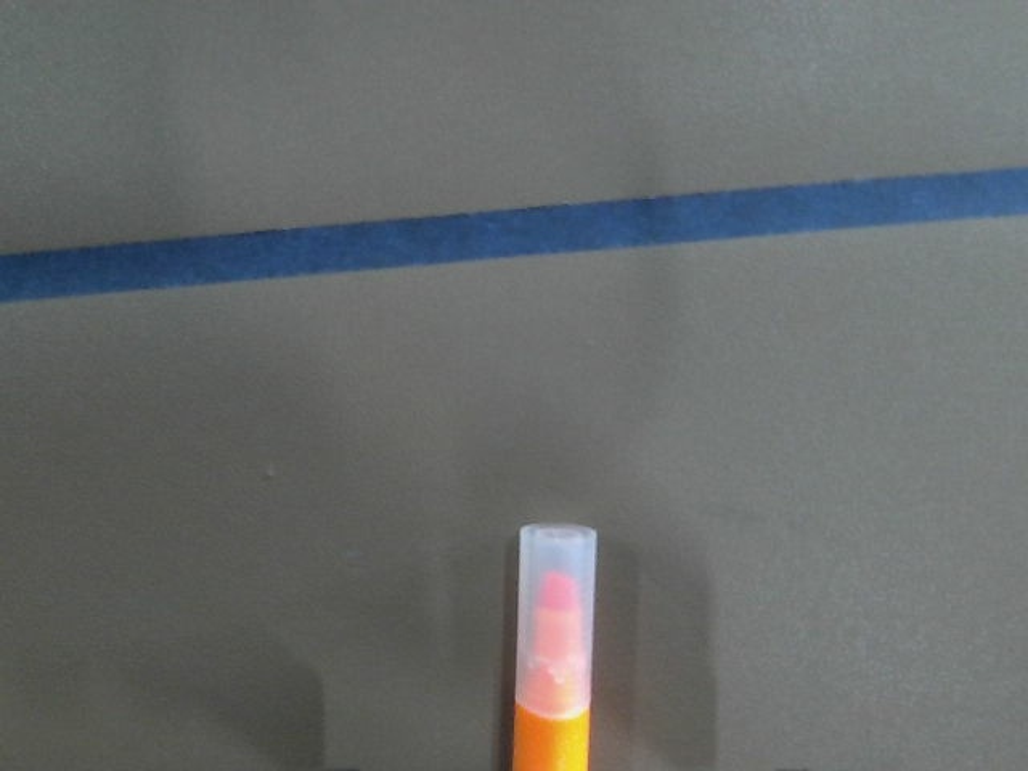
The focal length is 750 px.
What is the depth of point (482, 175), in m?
0.155
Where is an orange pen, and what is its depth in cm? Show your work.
Position in the image: (558, 553)
Endpoints: (518, 647), (590, 649)
Apparent size = sqrt((590 - 518)**2 + (649 - 647)**2) = 72 px
Physical size ~ 1.5 cm
Depth = focal length * physical size / apparent size = 750 * 1.5 / 72 = 15.6 cm
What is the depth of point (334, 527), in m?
0.157
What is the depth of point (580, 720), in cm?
15.2
